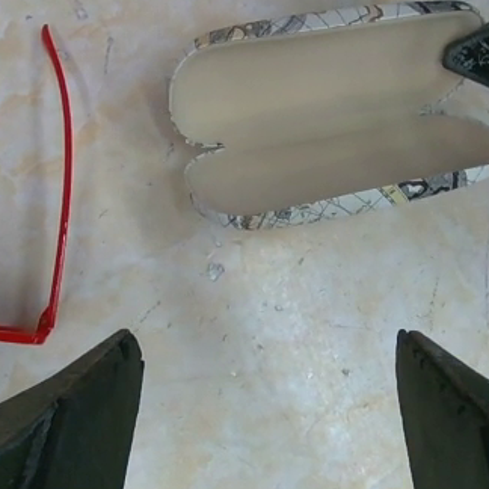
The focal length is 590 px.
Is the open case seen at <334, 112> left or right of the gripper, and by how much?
That's 0.033 m to the right.
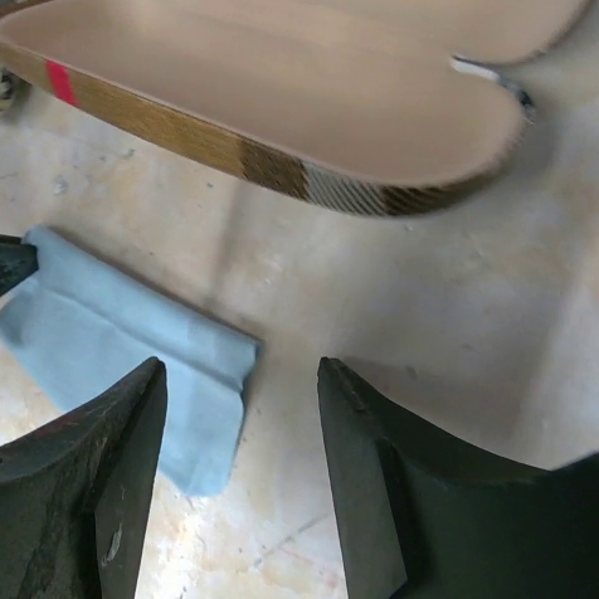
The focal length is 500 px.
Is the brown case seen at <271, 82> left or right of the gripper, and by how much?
That's 0.008 m to the right.
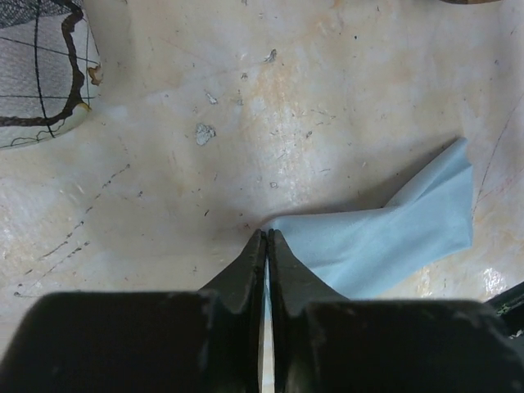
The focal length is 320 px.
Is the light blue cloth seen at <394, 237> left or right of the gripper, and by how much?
That's 0.070 m to the right.
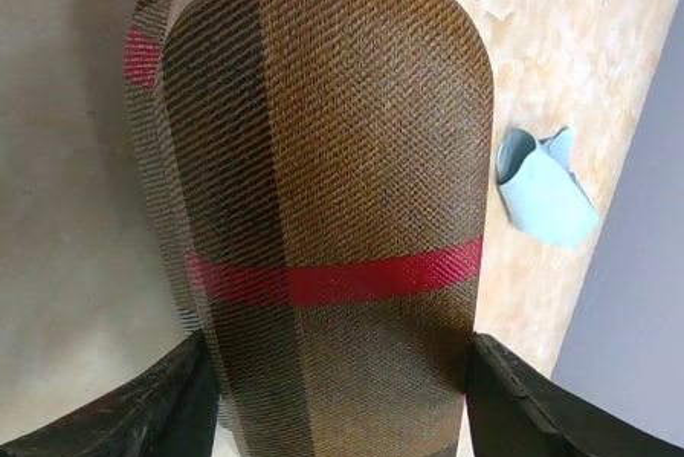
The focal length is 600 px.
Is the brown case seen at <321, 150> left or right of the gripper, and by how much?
That's 0.004 m to the left.
